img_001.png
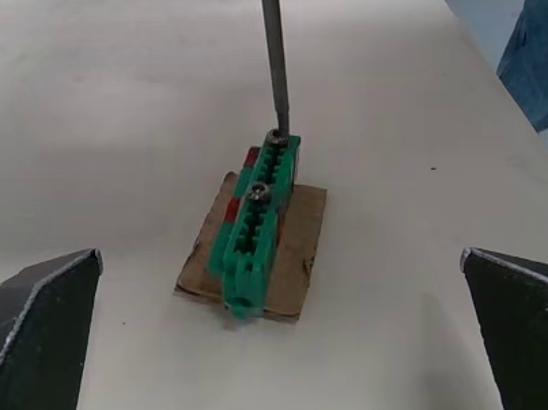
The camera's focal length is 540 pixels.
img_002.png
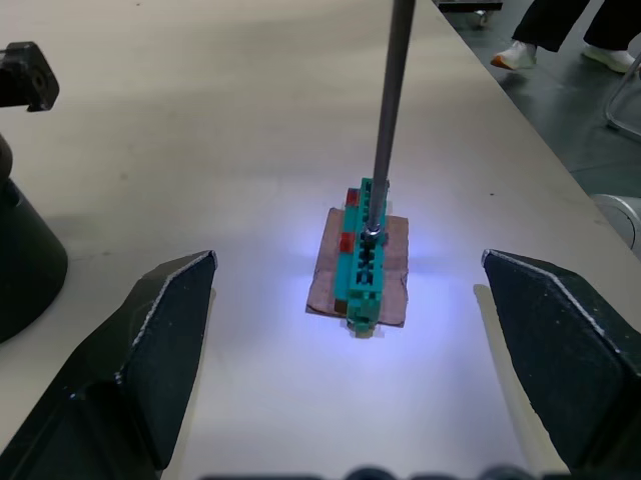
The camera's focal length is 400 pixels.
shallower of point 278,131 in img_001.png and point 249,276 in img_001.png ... Point 249,276 in img_001.png.
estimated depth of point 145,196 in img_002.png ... 139 millimeters.
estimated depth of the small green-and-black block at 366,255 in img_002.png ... 101 millimeters.
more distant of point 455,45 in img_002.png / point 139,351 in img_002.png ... Point 455,45 in img_002.png.
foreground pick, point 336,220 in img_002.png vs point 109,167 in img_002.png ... Point 336,220 in img_002.png.
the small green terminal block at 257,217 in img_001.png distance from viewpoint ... 108 millimeters.
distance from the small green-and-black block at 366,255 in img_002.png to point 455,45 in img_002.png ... 174 millimeters.
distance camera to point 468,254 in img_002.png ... 120 millimeters.
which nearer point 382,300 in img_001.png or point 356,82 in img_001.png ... Point 382,300 in img_001.png.
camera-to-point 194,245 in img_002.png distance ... 124 millimeters.
